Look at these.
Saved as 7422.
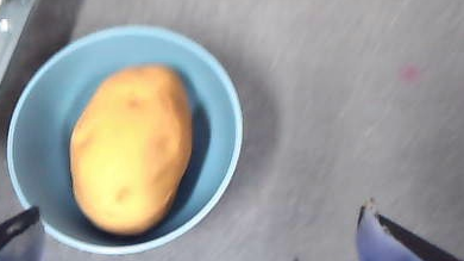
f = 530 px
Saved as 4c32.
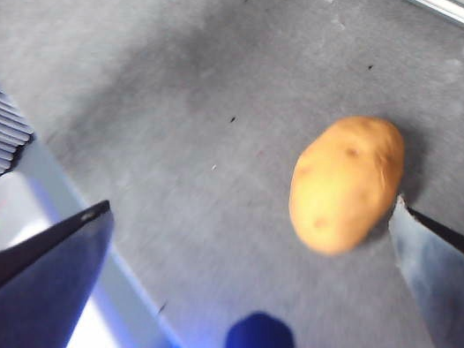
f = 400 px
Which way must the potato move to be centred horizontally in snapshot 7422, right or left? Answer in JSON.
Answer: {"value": "right"}
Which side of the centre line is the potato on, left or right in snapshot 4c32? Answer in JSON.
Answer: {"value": "right"}
